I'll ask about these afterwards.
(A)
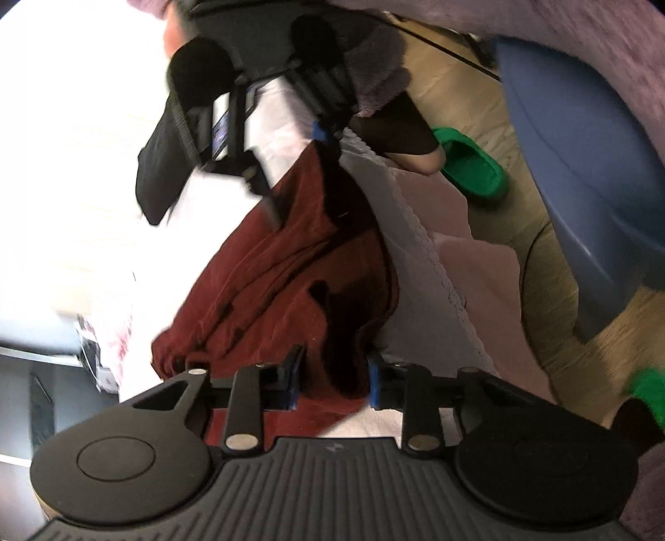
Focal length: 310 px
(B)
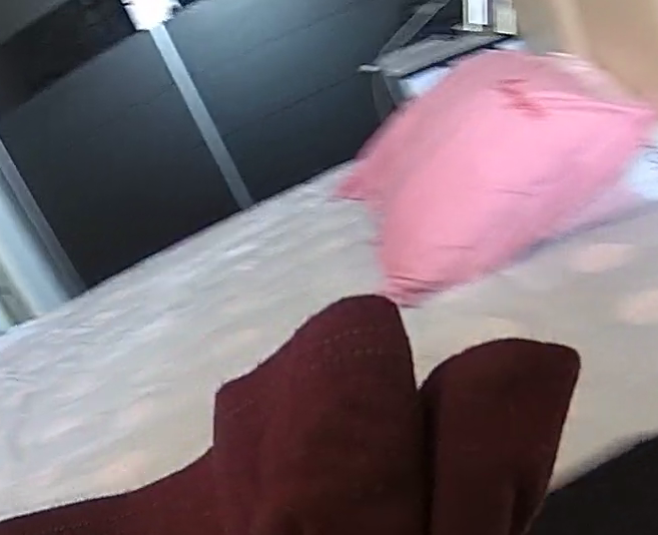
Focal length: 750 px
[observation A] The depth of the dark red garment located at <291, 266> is 20.2 cm.
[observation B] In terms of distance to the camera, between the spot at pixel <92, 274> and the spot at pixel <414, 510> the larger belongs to the spot at pixel <92, 274>.
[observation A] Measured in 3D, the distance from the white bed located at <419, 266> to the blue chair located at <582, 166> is 14.5 cm.
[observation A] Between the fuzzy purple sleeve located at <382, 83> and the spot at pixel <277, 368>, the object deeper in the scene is the fuzzy purple sleeve located at <382, 83>.
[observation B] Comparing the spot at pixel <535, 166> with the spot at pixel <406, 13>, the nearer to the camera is the spot at pixel <535, 166>.
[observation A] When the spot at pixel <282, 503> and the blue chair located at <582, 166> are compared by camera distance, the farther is the blue chair located at <582, 166>.
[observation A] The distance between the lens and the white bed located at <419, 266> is 23.1 cm.
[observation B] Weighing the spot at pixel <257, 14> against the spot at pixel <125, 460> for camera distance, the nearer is the spot at pixel <125, 460>.
